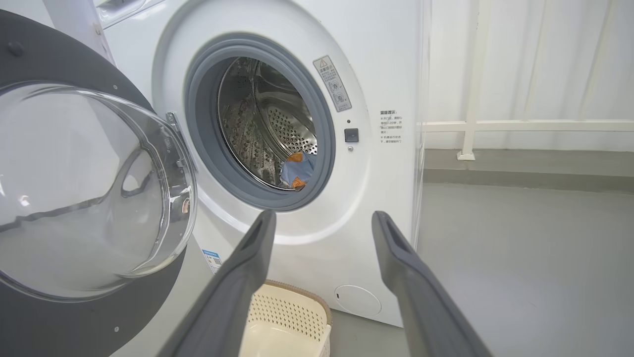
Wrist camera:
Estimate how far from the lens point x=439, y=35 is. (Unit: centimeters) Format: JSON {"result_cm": 92.0}
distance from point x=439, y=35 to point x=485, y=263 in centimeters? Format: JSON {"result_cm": 83.7}
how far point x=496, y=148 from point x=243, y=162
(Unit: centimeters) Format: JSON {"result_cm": 109.2}
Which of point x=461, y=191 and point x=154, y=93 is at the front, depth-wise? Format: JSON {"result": "point x=154, y=93"}
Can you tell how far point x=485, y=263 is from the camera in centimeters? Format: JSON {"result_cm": 64.7}
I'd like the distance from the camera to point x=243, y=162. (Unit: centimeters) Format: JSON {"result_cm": 60.6}
